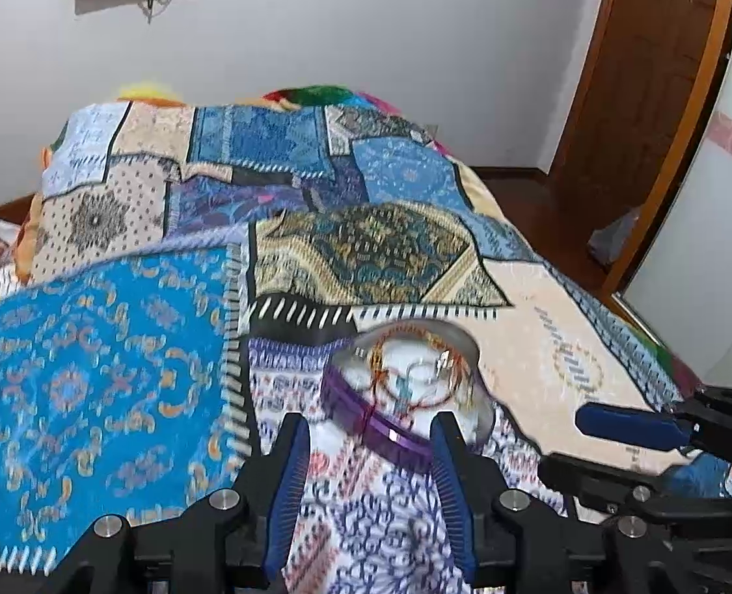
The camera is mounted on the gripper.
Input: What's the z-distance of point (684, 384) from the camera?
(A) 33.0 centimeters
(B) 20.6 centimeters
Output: A
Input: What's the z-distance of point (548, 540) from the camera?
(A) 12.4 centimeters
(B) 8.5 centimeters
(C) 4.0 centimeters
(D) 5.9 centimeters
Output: D
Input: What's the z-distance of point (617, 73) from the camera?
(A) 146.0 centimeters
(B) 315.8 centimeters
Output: A
